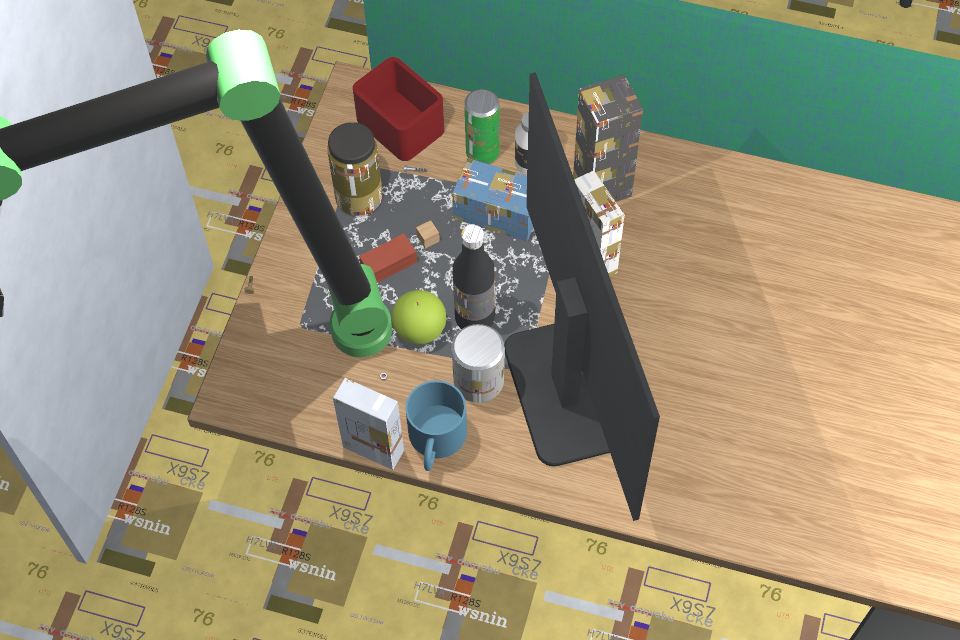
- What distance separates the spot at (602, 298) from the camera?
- In camera coordinates, the spot at (602, 298) has a depth of 1.96 m.
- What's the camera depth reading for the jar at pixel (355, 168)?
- Relative to the camera, the jar at pixel (355, 168) sits at a depth of 2.36 m.
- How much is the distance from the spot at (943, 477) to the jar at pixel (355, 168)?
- The estimated distance from the jar at pixel (355, 168) to the spot at (943, 477) is 0.95 m.
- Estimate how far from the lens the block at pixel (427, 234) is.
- In camera coordinates, the block at pixel (427, 234) has a depth of 2.43 m.
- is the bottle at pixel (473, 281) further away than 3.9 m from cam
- no
